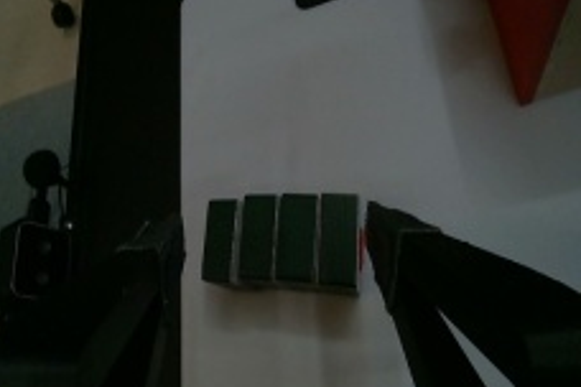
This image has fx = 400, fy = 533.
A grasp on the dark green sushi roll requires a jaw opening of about 0.02 metres.
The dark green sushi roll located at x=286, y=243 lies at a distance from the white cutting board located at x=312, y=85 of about 0.09 metres.
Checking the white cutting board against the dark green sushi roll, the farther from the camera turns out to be the white cutting board.
